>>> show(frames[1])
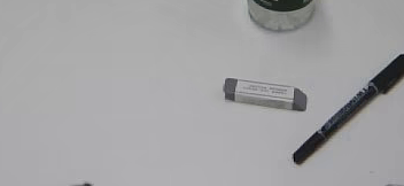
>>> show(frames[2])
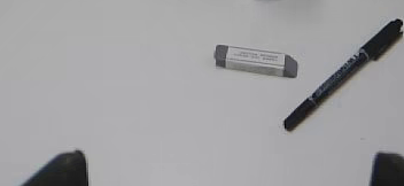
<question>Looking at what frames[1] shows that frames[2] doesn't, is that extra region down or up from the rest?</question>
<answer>up</answer>
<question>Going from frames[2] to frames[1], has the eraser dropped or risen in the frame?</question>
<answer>dropped</answer>
